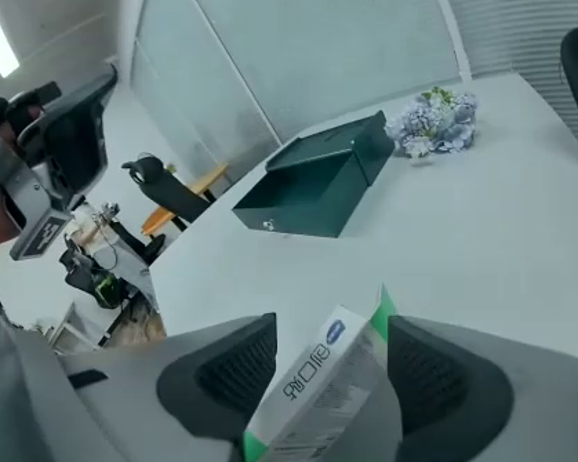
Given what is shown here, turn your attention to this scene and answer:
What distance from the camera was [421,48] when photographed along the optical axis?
0.505 m

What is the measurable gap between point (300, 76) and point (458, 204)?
108.2cm

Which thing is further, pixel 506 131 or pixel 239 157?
pixel 239 157

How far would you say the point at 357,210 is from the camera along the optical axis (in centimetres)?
30.9

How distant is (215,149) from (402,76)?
198.0cm

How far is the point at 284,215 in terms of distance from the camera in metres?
0.333

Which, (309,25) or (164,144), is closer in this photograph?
(309,25)

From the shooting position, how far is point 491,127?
24.9 cm

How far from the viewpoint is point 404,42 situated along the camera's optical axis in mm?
524

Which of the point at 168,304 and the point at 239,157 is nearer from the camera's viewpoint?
the point at 168,304

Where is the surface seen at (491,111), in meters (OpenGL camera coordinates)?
(0.433, 0.259, -0.279)

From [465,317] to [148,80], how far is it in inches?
130.79

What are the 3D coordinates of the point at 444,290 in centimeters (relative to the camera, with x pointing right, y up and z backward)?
(14.1, -5.8, -15.7)

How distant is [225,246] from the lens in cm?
48.4

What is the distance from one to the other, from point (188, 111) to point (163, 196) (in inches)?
53.83

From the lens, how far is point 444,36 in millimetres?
419

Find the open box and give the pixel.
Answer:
(313, 186)

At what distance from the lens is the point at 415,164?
0.305m
